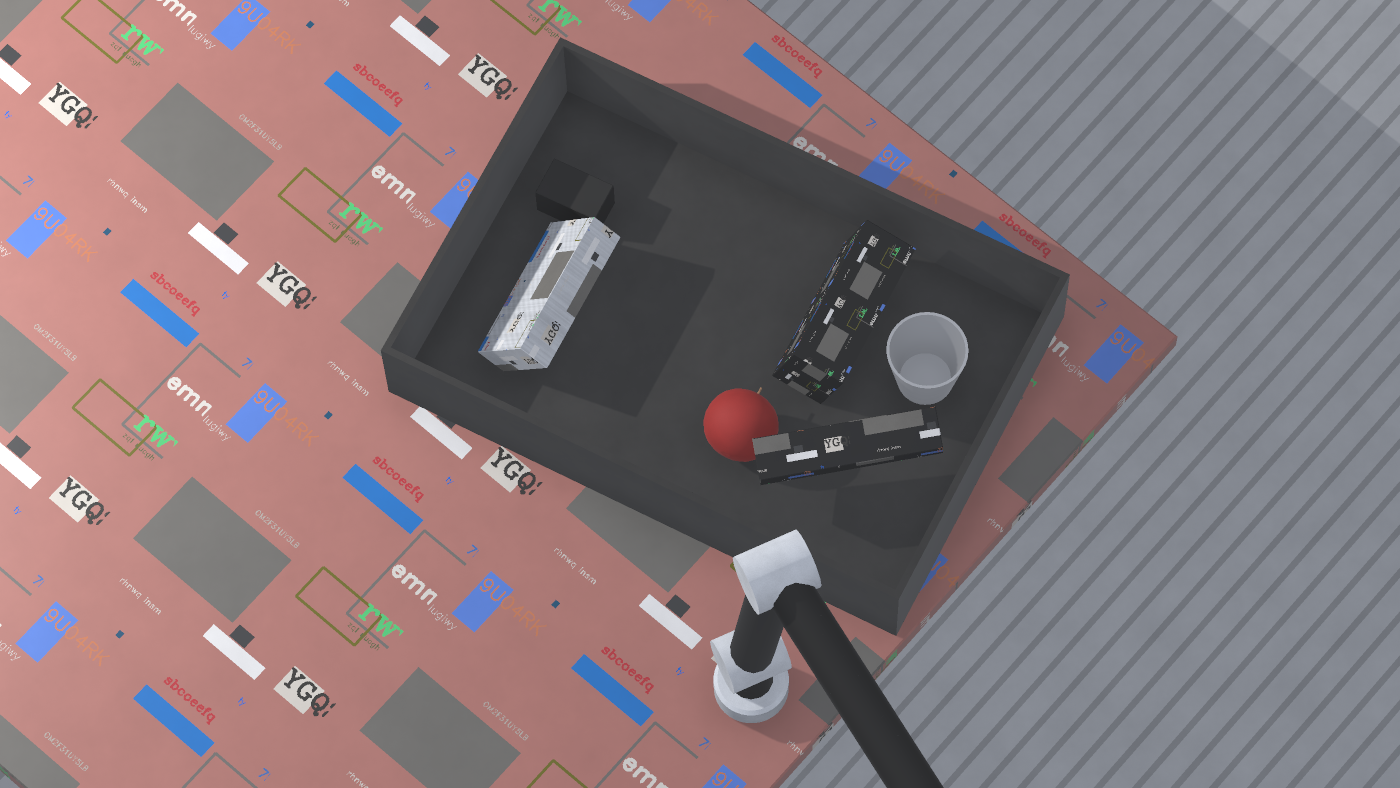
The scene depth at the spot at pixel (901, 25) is 6.4m.
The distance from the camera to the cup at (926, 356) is 5.5m.
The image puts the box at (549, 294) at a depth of 5.5m.
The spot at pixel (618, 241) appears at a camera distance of 5.6m.
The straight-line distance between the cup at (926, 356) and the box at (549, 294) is 0.4m.
